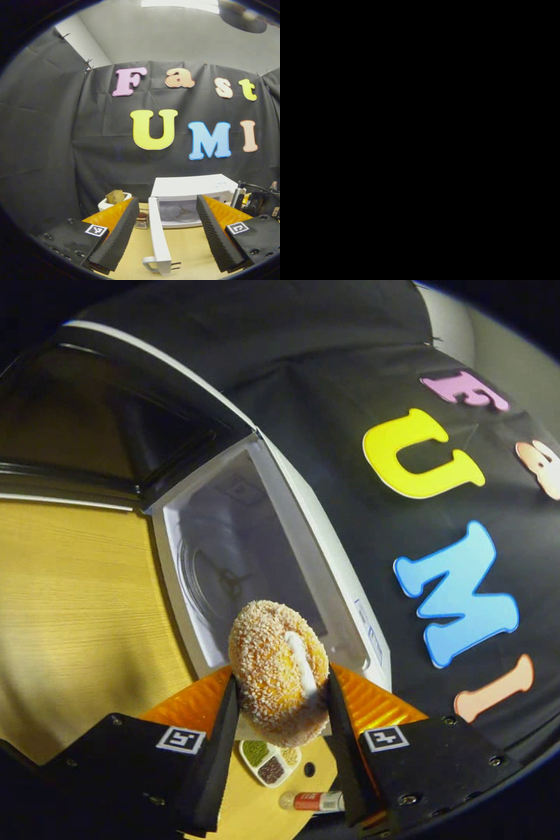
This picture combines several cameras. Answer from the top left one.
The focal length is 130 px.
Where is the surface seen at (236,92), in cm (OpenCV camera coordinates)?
(86.0, -52.6, 79.9)

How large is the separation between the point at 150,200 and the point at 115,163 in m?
0.507

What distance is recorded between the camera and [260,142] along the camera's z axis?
2.298 ft

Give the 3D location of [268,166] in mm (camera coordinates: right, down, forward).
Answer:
(1143, 280, 631)

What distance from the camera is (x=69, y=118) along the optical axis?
0.860m

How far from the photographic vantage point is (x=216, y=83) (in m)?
0.847

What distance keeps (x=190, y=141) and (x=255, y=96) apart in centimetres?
92.2

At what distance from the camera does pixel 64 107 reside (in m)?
0.798

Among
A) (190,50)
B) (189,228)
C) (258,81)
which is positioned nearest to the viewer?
(189,228)

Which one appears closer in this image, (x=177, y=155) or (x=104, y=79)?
(x=177, y=155)

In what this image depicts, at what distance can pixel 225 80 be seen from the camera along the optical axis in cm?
83.8

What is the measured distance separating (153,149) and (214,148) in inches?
18.14

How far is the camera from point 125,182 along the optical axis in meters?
0.869

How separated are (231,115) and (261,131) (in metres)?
0.384

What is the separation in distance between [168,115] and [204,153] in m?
0.415

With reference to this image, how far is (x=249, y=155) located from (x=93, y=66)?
6.126ft

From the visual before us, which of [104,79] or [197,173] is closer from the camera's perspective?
[197,173]

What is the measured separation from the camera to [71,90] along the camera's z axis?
0.852 meters

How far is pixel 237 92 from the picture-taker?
0.798m

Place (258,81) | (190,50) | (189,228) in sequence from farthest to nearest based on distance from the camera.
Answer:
(190,50) → (258,81) → (189,228)

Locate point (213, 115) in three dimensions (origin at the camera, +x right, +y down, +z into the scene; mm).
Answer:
(557, -228, 818)

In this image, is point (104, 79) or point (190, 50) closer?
point (104, 79)

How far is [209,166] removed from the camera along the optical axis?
0.800 meters
